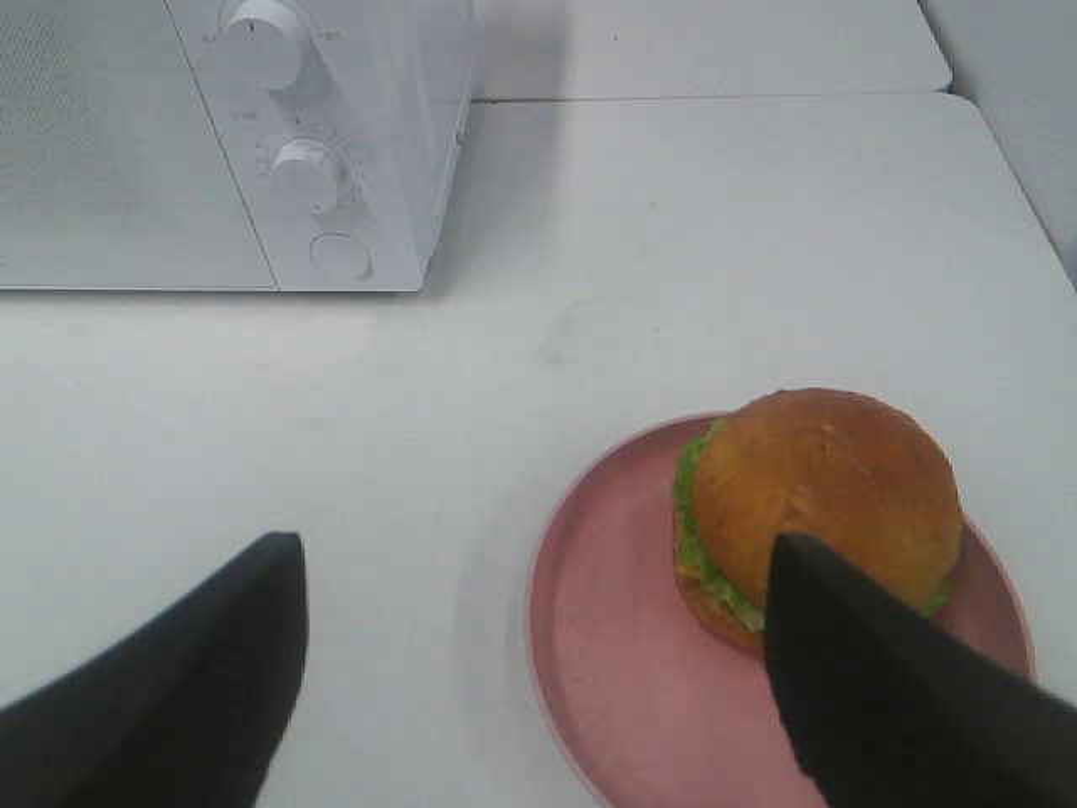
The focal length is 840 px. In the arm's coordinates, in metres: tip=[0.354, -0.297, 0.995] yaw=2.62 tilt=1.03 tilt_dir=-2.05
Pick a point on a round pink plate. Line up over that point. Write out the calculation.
Round pink plate: at (623, 675)
Going straight down, the gripper lands: below the picture
Offset right in the picture ≈ 0.027 m
Offset up in the picture ≈ 0.075 m
Picture right, in the arm's axes = (cos(yaw), sin(yaw)) = (cos(2.62), sin(2.62)) = (-0.867, 0.498)
Picture up, in the arm's axes = (-sin(yaw), cos(yaw)) = (-0.498, -0.867)
Move = offset right × picture right + offset up × picture up = 0.027 × (-0.867, 0.498) + 0.075 × (-0.498, -0.867) = (-0.061, -0.052) m
Target = tip + move = (0.354, -0.297) + (-0.061, -0.052) = (0.293, -0.349) m
Length of the move = √((-0.061)² + (-0.052)²) = 0.080 m
Lined up before the move (within 0.02 m)? 0.080 ≥ 0.02, so no
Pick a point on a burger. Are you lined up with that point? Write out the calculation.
Burger: at (820, 505)
Going straight down, the gripper lands: below the picture
Offset right in the picture ≈ 0.101 m
Offset up in the picture ≈ 0.108 m
Picture right, in the arm's axes = (cos(yaw), sin(yaw)) = (cos(2.62), sin(2.62)) = (-0.867, 0.498)
Picture up, in the arm's axes = (-sin(yaw), cos(yaw)) = (-0.498, -0.867)
Move = offset right × picture right + offset up × picture up = 0.101 × (-0.867, 0.498) + 0.108 × (-0.498, -0.867) = (-0.141, -0.043) m
Target = tip + move = (0.354, -0.297) + (-0.141, -0.043) = (0.213, -0.340) m
Length of the move = √((-0.141)² + (-0.043)²) = 0.147 m
Lined up (within 0.02 m)? 0.147 ≥ 0.02, so no
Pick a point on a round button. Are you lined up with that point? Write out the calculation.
Round button: at (340, 255)
Going straight down, the gripper lands: below the picture
Offset right in the picture ≈ -0.126 m
Offset up in the picture ≈ 0.318 m
Picture right, in the arm's axes = (cos(yaw), sin(yaw)) = (cos(2.62), sin(2.62)) = (-0.867, 0.498)
Picture up, in the arm's axes = (-sin(yaw), cos(yaw)) = (-0.498, -0.867)
Move = offset right × picture right + offset up × picture up = -0.126 × (-0.867, 0.498) + 0.318 × (-0.498, -0.867) = (-0.049, -0.338) m
Target = tip + move = (0.354, -0.297) + (-0.049, -0.338) = (0.305, -0.635) m
Length of the move = √((-0.049)² + (-0.338)²) = 0.342 m
Lined up (within 0.02 m)? 0.342 ≥ 0.02, so no
